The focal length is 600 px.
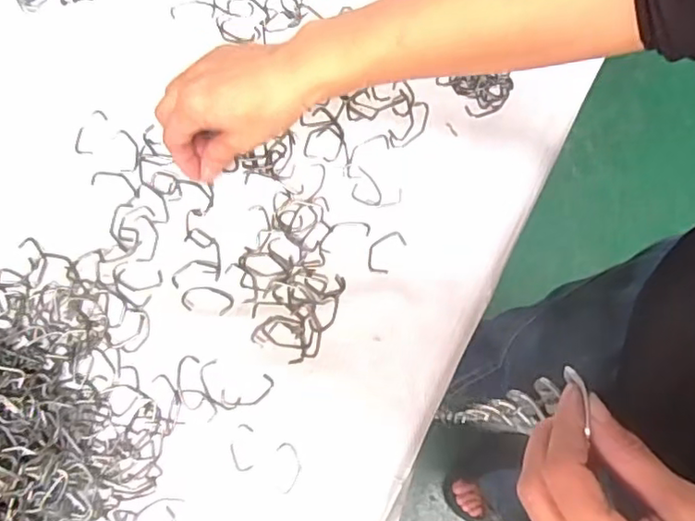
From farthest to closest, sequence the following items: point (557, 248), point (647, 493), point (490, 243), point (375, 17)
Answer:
1. point (557, 248)
2. point (490, 243)
3. point (375, 17)
4. point (647, 493)

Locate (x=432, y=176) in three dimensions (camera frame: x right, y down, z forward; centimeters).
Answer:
(6.4, -6.4, 46.3)

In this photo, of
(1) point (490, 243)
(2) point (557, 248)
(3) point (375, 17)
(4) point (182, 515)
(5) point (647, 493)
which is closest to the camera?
(5) point (647, 493)

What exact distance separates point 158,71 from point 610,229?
3.382ft

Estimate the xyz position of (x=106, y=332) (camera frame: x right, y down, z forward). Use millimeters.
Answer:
(-173, 51, 425)

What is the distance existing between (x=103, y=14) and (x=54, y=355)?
0.918 feet

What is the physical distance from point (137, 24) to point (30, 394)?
30.1 cm

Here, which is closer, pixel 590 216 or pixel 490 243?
pixel 490 243

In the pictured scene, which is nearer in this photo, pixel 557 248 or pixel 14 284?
pixel 14 284

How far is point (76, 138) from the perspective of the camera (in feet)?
1.500

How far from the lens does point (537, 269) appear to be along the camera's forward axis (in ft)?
4.043

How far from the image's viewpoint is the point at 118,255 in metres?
0.439

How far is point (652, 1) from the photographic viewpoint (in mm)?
280

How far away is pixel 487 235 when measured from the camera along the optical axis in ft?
1.477

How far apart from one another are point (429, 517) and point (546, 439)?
3.090 ft

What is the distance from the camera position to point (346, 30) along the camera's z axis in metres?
0.356

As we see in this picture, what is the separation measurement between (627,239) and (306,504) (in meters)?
1.044

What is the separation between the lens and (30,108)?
46.5cm

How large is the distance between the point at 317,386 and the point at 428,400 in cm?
7.7

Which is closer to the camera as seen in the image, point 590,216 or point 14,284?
point 14,284

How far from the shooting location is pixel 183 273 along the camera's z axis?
1.432 feet

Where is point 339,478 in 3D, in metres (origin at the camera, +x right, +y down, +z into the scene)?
(-0.006, 0.147, 0.410)

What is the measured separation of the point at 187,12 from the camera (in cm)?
49.0
